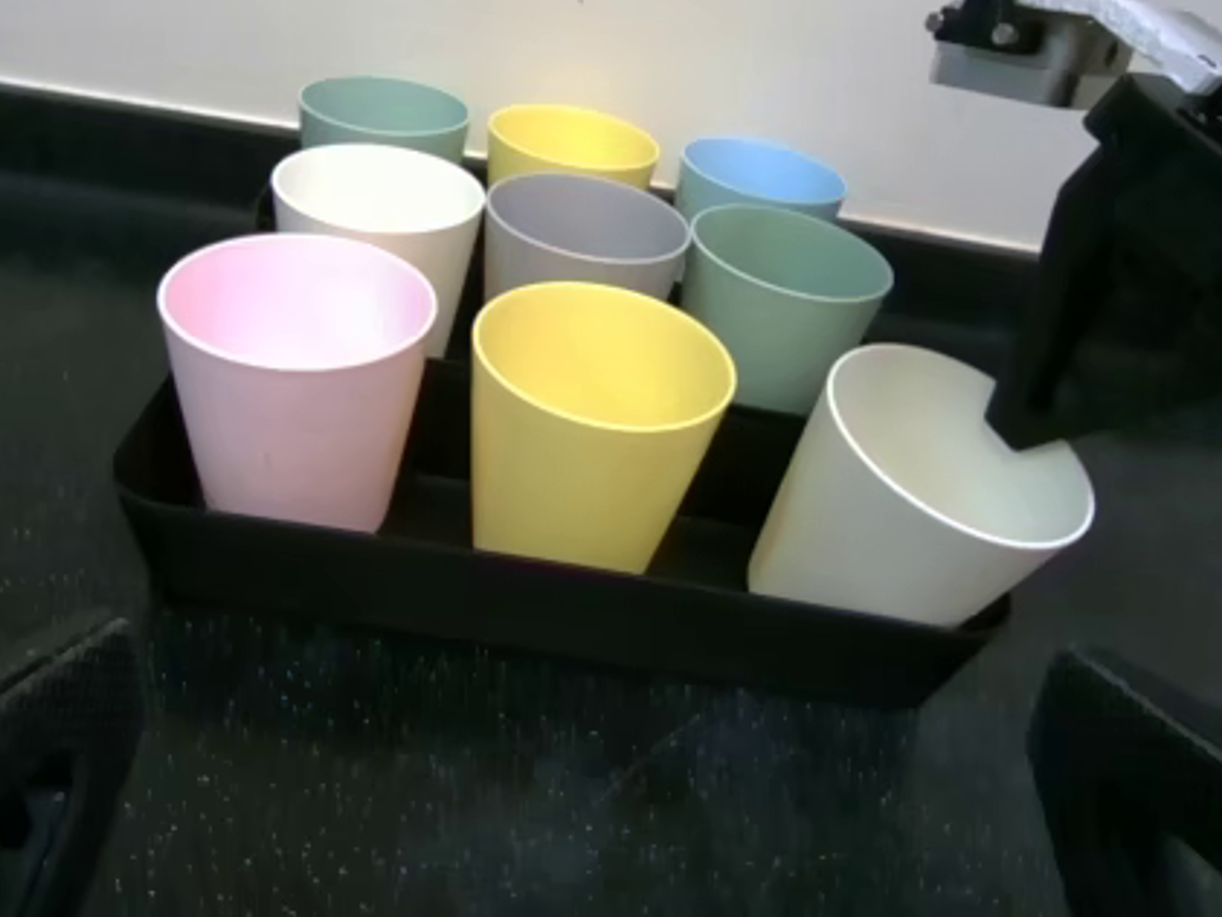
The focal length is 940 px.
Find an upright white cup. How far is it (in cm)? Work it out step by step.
Position in the image: (378, 190)
Edges: (314, 149), (463, 278)
Size in the image = √((463 − 314)² + (278 − 149)²) = 197 px
True size ≈ 8.0 cm
Depth = focal length × true size ÷ size in the image = 940 × 8.0 ÷ 197 = 38.2 cm
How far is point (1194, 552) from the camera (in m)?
0.40
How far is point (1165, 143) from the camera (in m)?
0.20
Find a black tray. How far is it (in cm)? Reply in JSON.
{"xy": [497, 599], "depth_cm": 27.8}
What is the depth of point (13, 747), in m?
0.08
